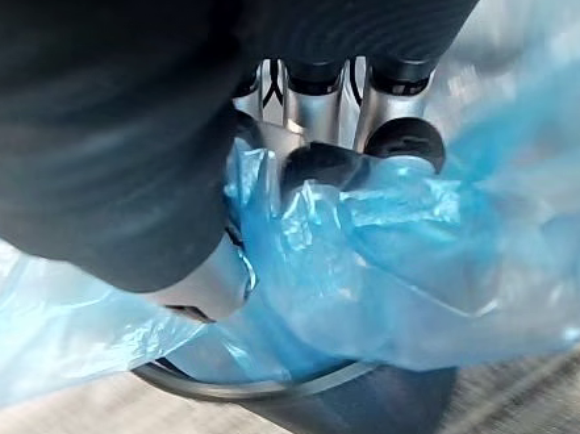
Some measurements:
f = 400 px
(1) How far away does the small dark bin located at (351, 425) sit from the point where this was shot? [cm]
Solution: 19.7cm
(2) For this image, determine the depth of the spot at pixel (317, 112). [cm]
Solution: 12.6cm
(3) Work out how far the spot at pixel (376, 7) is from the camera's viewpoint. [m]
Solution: 0.071m
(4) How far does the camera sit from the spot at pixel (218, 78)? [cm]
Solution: 5.9cm
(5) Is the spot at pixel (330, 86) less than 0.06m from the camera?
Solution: no
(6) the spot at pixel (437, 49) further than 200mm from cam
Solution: no
